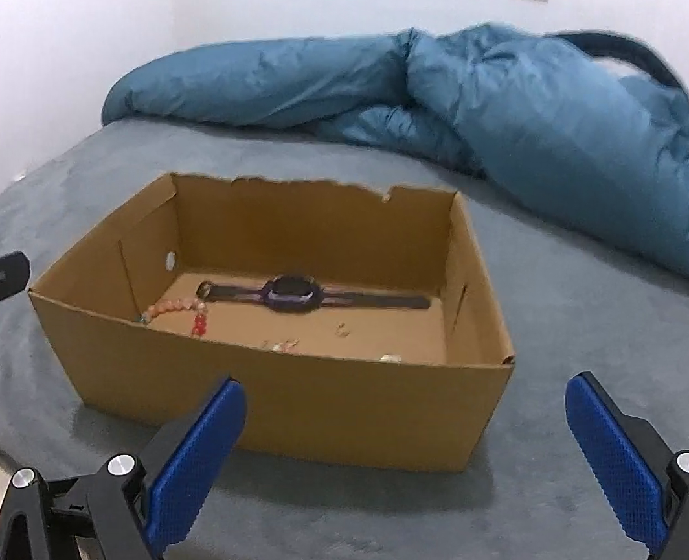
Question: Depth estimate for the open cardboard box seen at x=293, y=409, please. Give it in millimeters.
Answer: ~207 millimeters

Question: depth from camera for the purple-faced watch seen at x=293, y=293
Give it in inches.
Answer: ~14.8 inches

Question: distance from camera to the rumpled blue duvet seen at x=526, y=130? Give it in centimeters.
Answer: ~47.0 centimeters

